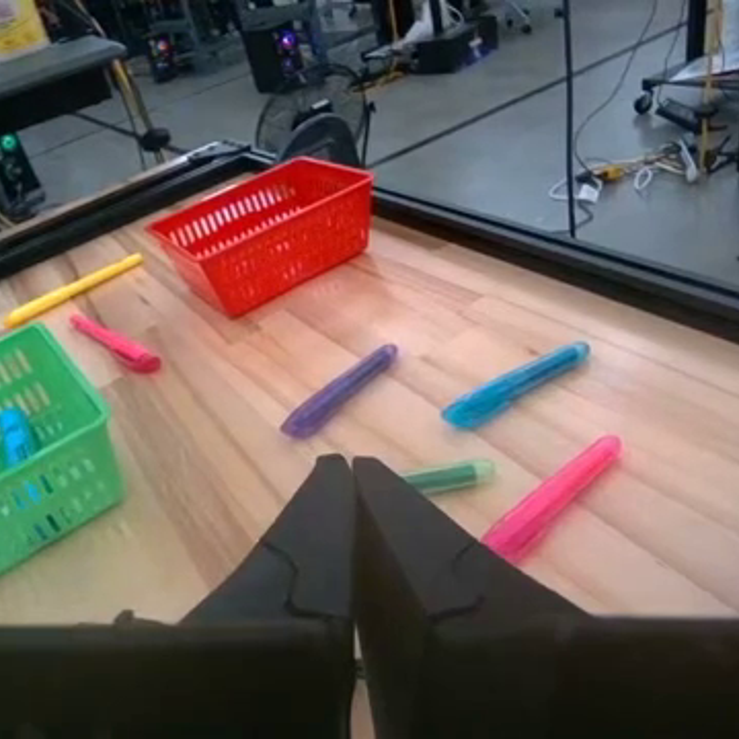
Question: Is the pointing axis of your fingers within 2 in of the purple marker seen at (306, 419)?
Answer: nope

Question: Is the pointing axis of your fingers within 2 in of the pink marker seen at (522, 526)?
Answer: nope

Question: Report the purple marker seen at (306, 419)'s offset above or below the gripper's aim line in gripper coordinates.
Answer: 3.6 in down

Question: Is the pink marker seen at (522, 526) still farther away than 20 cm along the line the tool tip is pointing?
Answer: nope

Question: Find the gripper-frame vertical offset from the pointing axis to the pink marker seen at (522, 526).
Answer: 3.6 in down

